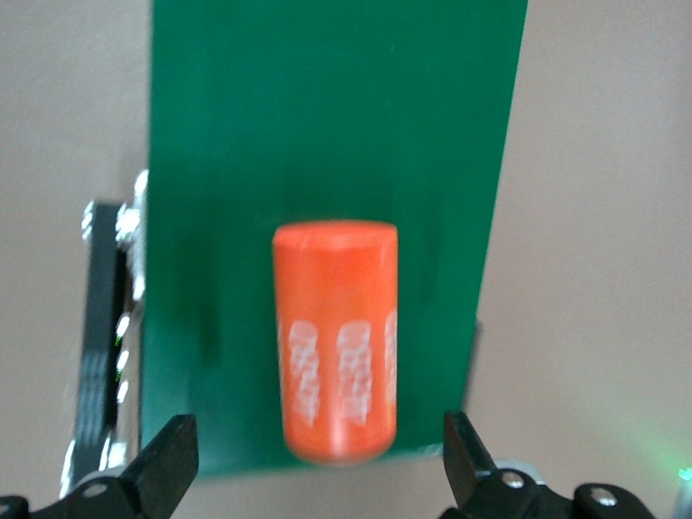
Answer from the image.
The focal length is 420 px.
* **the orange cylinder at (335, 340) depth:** 14.4 centimetres
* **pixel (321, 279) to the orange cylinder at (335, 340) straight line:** 2.2 centimetres
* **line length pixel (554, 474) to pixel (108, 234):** 36.8 centimetres
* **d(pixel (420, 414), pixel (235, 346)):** 9.7 centimetres
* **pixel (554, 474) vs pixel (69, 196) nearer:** pixel (69, 196)
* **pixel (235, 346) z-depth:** 17.3 centimetres
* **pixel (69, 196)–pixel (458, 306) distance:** 19.7 centimetres
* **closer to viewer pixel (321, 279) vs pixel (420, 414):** pixel (321, 279)
